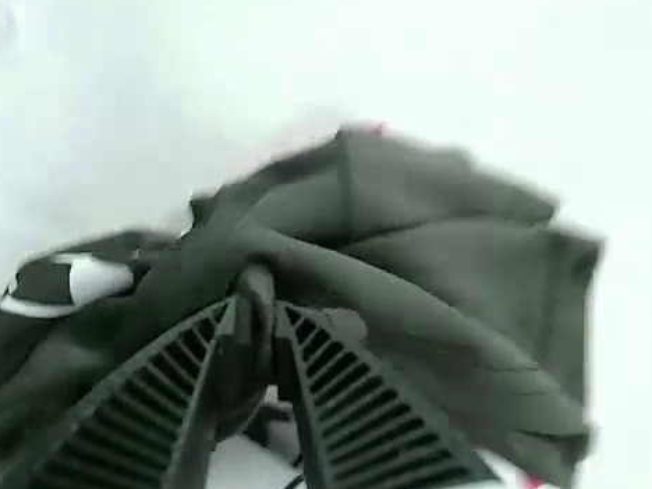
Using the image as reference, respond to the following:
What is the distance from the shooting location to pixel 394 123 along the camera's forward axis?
0.301m

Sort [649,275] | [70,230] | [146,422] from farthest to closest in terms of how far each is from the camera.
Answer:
[70,230] > [649,275] > [146,422]

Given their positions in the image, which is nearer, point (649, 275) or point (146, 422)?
point (146, 422)

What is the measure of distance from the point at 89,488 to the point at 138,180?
25.5 cm

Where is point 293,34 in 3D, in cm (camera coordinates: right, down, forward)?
(-1.7, -10.8, 32.0)

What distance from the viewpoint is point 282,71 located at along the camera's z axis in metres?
0.317

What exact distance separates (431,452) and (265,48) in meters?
0.271

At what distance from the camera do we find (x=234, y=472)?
0.278 meters

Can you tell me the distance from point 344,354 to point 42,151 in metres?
0.281

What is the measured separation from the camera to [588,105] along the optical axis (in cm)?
28.9

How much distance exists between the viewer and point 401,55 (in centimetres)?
30.8

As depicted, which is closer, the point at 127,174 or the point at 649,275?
the point at 649,275

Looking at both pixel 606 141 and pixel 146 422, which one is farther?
pixel 606 141

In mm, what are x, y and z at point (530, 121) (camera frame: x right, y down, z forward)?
(93, -56, 291)

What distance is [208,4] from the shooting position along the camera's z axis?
0.333 metres

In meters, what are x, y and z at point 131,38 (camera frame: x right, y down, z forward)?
(-0.106, -0.113, 0.337)

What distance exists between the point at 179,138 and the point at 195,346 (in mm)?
221

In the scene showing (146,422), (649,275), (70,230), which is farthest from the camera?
(70,230)

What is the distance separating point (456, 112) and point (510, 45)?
4.1 cm

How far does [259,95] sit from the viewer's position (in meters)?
0.316

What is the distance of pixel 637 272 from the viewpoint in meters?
0.272

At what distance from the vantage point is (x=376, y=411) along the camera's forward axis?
0.094 metres

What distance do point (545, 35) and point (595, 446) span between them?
18.2cm
